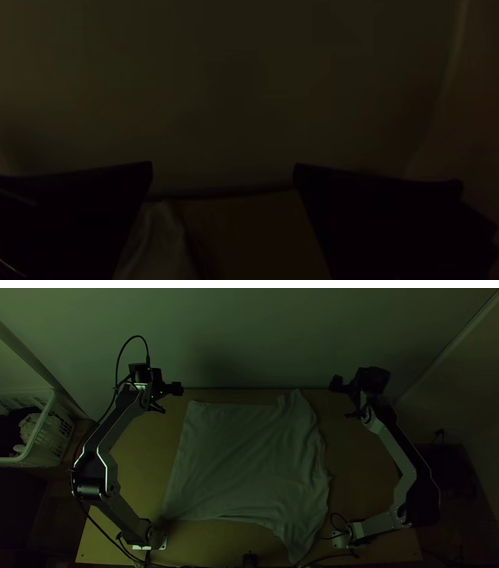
Where along the depth axis is the spot at pixel column 396, row 158, counting from the camera? Tell me briefly.
Looks like 506 millimetres.
Where along the depth axis is the spot at pixel column 393, row 81, counting from the camera? Tell me briefly.
Looks like 346 millimetres.
Where along the depth axis is the t-shirt at pixel column 155, row 257, counting from the camera? Tell me briefly.
Looks like 298 millimetres.
Where along the depth axis is the spot at pixel column 281, row 55, counting from the camera? Tell me briefly.
Looks like 284 millimetres.
Where along the depth axis is the spot at pixel column 168, row 108, counting from the camera? Tell me briefly.
Looks like 307 millimetres.
Where along the depth axis is the spot at pixel column 226, row 140, counting from the camera? Tell me briefly.
Looks like 358 millimetres.
